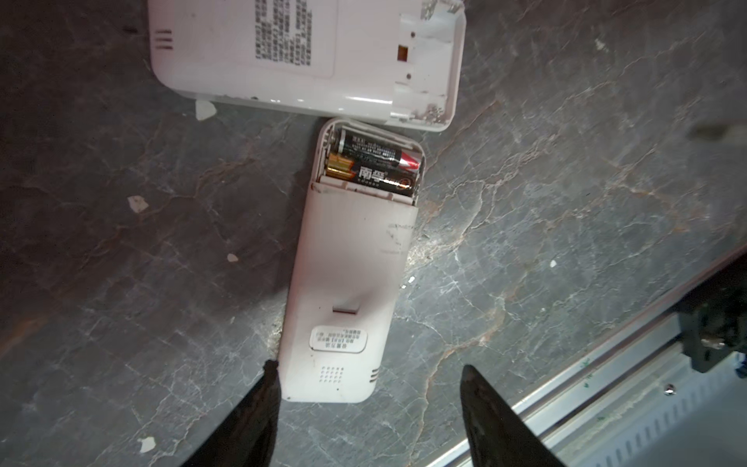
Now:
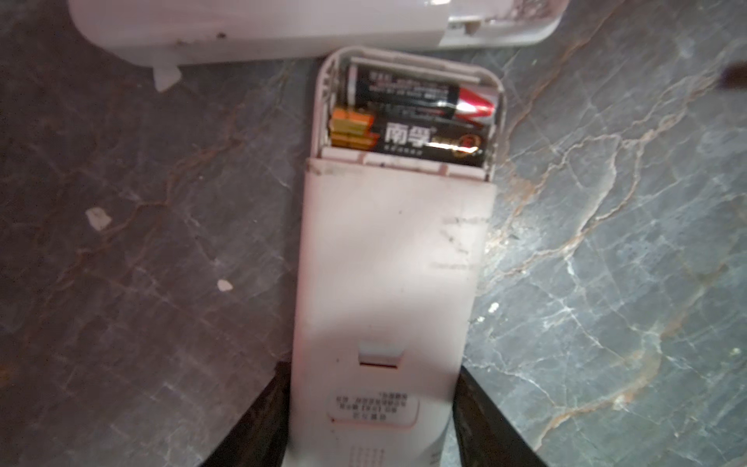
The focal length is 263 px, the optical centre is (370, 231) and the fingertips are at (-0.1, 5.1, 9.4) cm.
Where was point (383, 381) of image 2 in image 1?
[347, 322]
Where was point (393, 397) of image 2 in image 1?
[352, 332]
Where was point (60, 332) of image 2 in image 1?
[91, 289]
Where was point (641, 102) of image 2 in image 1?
[495, 164]
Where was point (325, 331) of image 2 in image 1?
[312, 289]
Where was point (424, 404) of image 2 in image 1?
[370, 337]
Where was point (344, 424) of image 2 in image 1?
[319, 351]
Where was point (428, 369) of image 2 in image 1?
[375, 315]
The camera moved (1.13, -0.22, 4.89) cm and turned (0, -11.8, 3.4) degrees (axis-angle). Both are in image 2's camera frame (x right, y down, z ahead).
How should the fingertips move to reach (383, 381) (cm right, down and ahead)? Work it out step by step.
In image 1: (347, 322)
Lens distortion: small
With the camera's turn undone = (347, 322) rotated by (0, 11.8, -3.4) degrees = (407, 322)
Shift in y = 322 - 381 = -59 px
Pixels from centre = 322 - 231 = 91 px
Depth = (focal length × move down - pixels from centre × move ahead) / shift = (263 × (-0.22) - 91 × 4.89) / (-59) = (-57.86 - 444.99) / (-59) = -502.85 / (-59) = 8.5 cm
Right of the camera ≈ 0.4 cm
Down from the camera ≈ 4.5 cm
Offset = (right, down, depth) - fingertips = (0.4, 4.5, 8.5) - (-0.1, 5.1, 9.4) = (0.5, -0.6, -0.9) cm
If I closed now, would that point be between the fingertips? yes
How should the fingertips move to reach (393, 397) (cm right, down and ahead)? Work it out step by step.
In image 1: (352, 332)
Lens distortion: small
With the camera's turn undone = (352, 332) rotated by (0, 11.8, -3.4) degrees = (413, 332)
Shift in y = 332 - 397 = -65 px
Pixels from centre = 332 - 231 = 101 px
Depth = (focal length × move down - pixels from centre × move ahead) / shift = (263 × (-0.22) - 101 × 4.89) / (-65) = (-57.86 - 493.89) / (-65) = -551.75 / (-65) = 8.5 cm
Right of the camera ≈ 0.7 cm
Down from the camera ≈ 5.0 cm
Offset = (right, down, depth) - fingertips = (0.7, 5.0, 8.5) - (-0.1, 5.1, 9.4) = (0.8, -0.1, -0.9) cm
If I closed now, would that point be between the fingertips? yes
